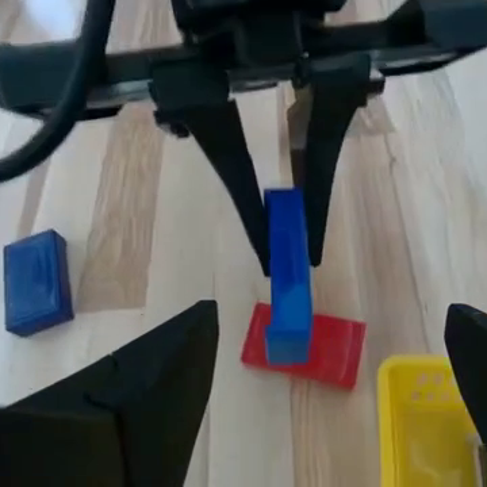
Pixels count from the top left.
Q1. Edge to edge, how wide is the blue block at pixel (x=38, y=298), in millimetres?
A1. 38 millimetres

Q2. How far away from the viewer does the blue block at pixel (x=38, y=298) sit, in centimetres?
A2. 26.3 centimetres

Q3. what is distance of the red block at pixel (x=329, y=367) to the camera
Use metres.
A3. 0.226 metres

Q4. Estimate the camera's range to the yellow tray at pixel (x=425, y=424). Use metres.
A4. 0.220 metres

